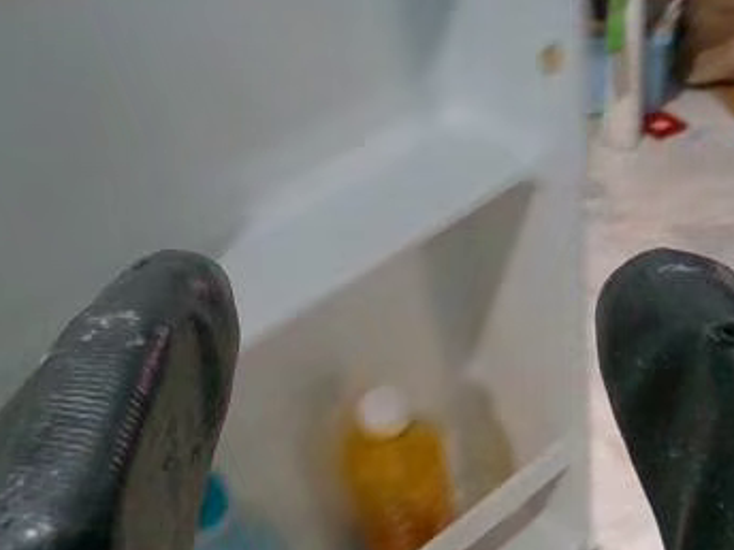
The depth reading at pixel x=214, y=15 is 36.3 cm.
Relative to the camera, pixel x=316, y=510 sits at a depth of 54.3 cm.
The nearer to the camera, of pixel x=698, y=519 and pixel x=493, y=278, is pixel x=698, y=519.
